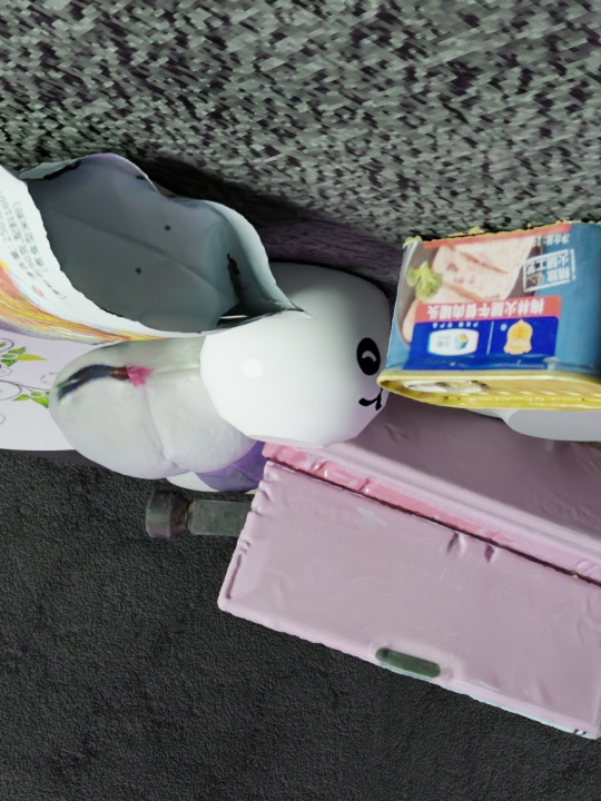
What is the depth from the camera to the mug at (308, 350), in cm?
49.6
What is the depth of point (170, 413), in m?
0.615
